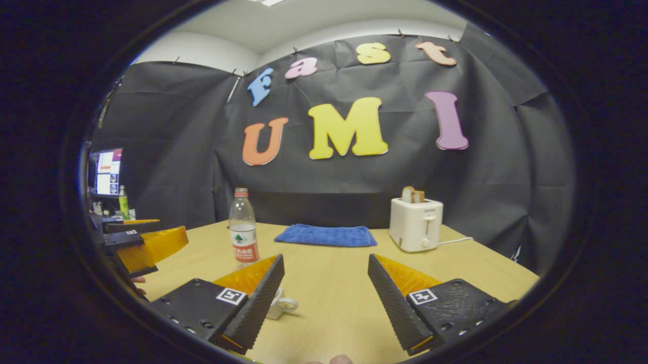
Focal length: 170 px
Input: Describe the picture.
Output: A fisheye view shows a gripper's black and orange jaws over a light wooden table with a plastic bottle, a blue towel and a white toaster, in front of a black backdrop with colourful letters.
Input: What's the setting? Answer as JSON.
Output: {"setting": "indoor workspace", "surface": "light wooden table", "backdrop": "black cloth"}
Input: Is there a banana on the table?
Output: No, there's no banana.
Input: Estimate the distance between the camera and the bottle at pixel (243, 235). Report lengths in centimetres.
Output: 30.8
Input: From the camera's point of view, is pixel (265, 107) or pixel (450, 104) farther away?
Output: pixel (265, 107)
